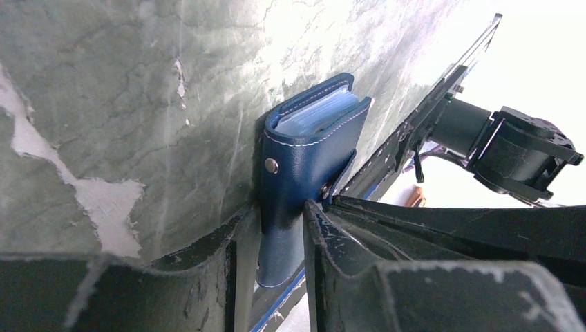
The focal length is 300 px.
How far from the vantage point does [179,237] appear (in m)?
0.116

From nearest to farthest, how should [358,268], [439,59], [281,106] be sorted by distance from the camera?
[358,268], [281,106], [439,59]

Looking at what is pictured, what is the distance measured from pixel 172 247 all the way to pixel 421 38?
0.233 m

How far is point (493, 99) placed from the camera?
62.2cm

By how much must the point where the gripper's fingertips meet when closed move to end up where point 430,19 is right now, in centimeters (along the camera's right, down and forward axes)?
(11.4, -13.3, 8.1)

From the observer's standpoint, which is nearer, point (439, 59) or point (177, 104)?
point (177, 104)

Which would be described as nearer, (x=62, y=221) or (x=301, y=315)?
(x=62, y=221)

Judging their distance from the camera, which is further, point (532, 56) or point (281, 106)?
point (532, 56)

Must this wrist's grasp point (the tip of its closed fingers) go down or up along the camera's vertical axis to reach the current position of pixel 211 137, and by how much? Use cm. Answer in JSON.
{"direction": "up", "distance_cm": 2.8}

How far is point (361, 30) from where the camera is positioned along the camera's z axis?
0.152 metres

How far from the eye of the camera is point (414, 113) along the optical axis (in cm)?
33.9

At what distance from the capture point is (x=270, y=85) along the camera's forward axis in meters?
0.116

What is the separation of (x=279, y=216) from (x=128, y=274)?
0.364ft

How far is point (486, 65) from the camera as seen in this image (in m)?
0.595

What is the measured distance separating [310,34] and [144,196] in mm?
87

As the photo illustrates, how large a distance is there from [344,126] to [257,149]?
41 millimetres

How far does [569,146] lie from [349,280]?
16.02 inches

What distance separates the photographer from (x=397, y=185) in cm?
49.2

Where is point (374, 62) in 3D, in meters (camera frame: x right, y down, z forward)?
(0.051, -0.065, 0.184)

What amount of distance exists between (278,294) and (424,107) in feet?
0.873

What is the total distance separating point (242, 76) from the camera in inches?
4.02

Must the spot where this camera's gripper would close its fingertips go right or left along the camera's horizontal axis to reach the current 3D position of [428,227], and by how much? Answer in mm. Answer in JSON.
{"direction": "right", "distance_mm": 69}

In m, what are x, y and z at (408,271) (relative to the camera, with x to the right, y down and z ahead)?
(0.013, 0.012, 0.033)

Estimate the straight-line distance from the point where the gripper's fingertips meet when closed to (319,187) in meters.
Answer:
0.021

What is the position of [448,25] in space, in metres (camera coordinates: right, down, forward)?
(0.147, -0.135, 0.279)

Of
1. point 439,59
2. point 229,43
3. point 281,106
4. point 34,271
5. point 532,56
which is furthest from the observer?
point 532,56

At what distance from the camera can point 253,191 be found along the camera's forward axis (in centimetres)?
14.5
